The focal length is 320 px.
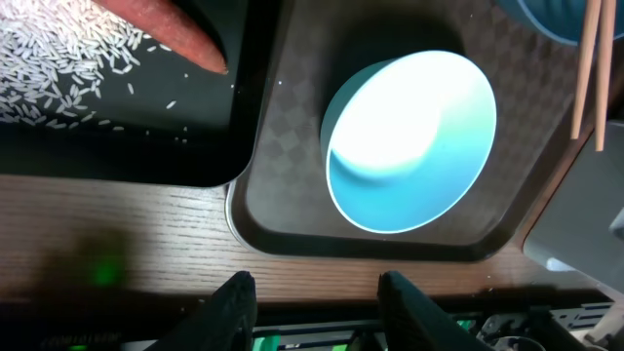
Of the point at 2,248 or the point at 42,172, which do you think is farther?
the point at 2,248

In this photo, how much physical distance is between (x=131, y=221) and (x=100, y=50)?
0.353ft

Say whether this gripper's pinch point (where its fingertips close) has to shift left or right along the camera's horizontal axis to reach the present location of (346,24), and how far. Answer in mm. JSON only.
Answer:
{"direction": "right", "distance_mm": 21}

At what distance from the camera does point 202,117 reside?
192mm

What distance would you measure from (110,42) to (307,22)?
10.6 centimetres

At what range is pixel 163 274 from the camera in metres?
0.236

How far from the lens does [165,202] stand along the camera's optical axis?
0.212 m

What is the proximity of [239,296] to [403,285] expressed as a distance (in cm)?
4.2

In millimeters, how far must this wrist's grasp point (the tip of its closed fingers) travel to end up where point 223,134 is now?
133

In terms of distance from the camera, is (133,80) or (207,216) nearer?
(133,80)

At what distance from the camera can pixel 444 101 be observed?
221 mm

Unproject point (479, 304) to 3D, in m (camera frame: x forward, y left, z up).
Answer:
(0.385, -0.202, -0.157)

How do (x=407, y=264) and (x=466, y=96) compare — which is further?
(x=407, y=264)

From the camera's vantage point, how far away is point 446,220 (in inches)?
11.98

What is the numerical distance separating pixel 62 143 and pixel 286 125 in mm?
125

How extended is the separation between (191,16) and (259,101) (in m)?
0.058

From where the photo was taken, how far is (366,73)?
186 millimetres

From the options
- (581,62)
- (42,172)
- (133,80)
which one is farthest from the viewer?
(581,62)

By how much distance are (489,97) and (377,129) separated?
0.074 meters

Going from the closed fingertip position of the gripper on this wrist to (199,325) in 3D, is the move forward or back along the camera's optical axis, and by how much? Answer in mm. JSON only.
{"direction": "back", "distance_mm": 33}

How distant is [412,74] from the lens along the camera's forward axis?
20.9 cm

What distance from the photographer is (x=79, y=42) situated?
0.156m

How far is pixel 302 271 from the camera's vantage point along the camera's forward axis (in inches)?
11.02

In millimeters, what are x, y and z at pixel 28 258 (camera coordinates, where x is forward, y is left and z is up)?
(199, 182, -53)

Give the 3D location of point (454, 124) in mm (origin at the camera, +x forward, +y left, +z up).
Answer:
(226, -101, 37)

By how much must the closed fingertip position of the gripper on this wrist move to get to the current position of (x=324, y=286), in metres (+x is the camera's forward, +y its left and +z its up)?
(0.202, -0.010, -0.070)

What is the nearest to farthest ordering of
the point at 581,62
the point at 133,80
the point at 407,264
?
the point at 133,80 < the point at 581,62 < the point at 407,264
